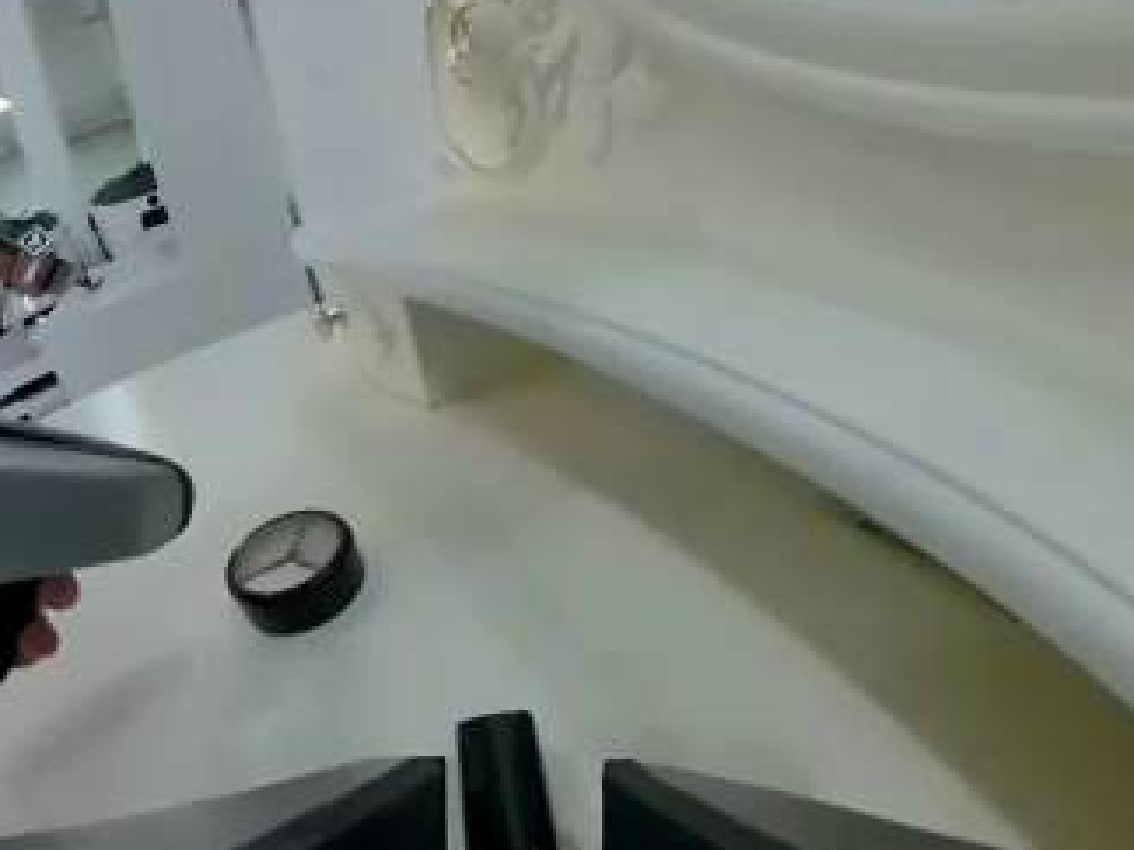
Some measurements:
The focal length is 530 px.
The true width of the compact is 4.8 centimeters.
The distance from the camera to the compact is 17.9 centimeters.
